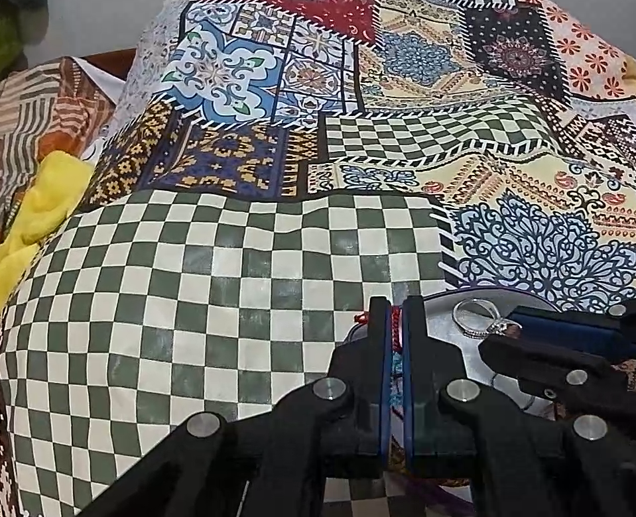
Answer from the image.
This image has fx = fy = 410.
| range to the surface at column 590, row 227 | 8.8 inches |
| range to the surface at column 319, row 276 | 7.7 inches |
| range to the surface at column 362, row 245 | 8.2 inches |
| range to the surface at column 275, row 267 | 7.7 inches |
| range to the surface at column 593, row 225 | 8.8 inches |
| range to the surface at column 108, row 141 | 14.6 inches |
| camera depth of the surface at column 306, row 303 | 7.5 inches |
